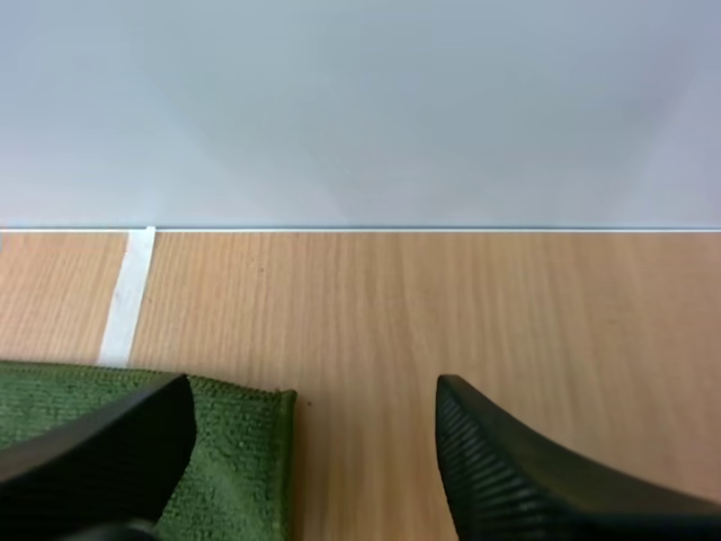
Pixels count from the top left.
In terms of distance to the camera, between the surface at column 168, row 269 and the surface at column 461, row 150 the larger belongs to the surface at column 168, row 269.
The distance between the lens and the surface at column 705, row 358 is 147 mm.
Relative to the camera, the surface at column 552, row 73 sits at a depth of 100 mm.
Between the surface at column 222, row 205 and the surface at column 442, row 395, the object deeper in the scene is the surface at column 222, row 205.
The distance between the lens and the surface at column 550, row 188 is 143 mm.
